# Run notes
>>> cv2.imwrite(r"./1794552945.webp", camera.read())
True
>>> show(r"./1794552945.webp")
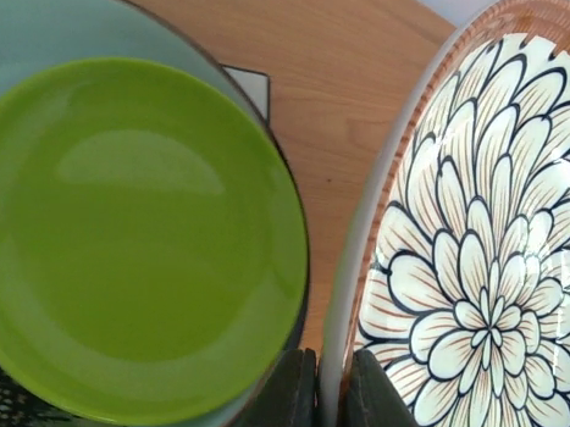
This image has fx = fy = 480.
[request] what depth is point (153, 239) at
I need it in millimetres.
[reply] Approximately 217 mm
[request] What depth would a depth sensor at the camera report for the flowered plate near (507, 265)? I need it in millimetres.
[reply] Approximately 170 mm
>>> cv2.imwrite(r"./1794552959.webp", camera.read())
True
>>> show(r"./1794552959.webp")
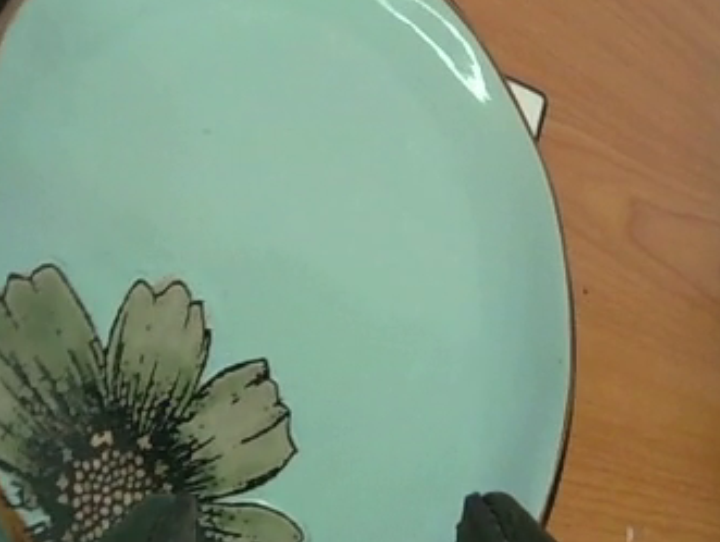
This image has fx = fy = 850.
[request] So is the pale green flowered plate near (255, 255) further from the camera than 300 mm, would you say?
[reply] No
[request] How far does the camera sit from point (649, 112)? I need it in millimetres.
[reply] Approximately 435 mm
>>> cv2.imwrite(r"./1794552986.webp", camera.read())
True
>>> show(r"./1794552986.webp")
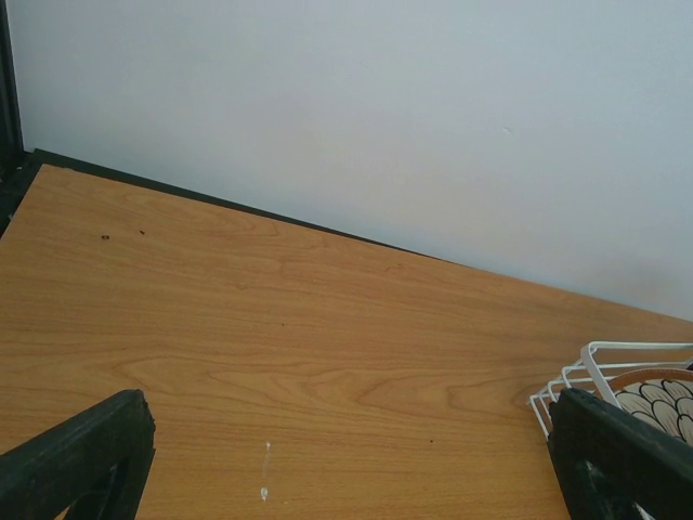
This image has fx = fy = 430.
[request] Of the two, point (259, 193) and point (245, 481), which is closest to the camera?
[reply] Point (245, 481)
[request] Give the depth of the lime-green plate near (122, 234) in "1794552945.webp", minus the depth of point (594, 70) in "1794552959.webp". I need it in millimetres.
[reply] -195 mm
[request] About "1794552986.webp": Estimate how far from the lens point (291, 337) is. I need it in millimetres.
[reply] Approximately 400 mm
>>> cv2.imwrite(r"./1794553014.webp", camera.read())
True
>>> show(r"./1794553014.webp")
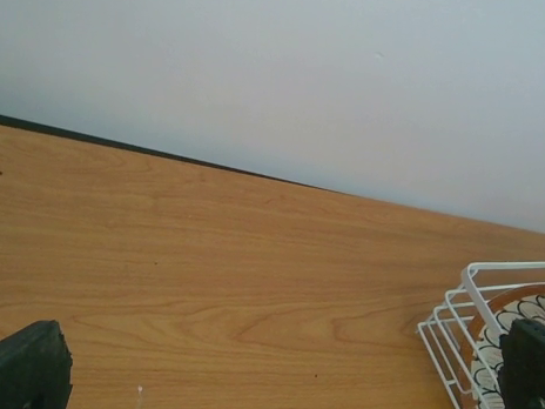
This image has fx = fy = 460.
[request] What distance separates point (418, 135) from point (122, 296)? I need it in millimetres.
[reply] Approximately 409 mm
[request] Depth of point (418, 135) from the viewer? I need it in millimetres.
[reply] Approximately 589 mm
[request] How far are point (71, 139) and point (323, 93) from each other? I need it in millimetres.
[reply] Approximately 275 mm
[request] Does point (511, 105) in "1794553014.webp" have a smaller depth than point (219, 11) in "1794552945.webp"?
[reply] No
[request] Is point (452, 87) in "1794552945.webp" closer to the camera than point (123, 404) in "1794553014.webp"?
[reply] Yes
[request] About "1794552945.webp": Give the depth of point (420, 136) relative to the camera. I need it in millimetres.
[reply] Approximately 122 mm
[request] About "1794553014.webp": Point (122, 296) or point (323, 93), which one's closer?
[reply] Point (122, 296)
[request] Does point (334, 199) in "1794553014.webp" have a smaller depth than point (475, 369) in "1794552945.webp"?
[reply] No
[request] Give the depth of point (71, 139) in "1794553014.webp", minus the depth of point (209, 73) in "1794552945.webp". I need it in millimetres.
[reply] 224 mm
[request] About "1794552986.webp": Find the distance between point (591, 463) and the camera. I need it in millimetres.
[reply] Approximately 78 mm
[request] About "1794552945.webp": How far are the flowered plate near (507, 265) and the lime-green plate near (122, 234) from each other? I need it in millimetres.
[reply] Approximately 156 mm
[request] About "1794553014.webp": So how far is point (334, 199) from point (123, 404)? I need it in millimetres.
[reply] Approximately 365 mm
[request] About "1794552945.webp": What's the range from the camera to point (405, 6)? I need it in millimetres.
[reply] Approximately 516 mm
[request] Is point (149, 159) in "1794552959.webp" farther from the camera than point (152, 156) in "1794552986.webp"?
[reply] No
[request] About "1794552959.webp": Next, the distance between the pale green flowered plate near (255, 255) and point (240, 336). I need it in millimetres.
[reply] Approximately 23 mm
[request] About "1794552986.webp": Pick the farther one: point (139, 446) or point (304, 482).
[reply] Point (304, 482)
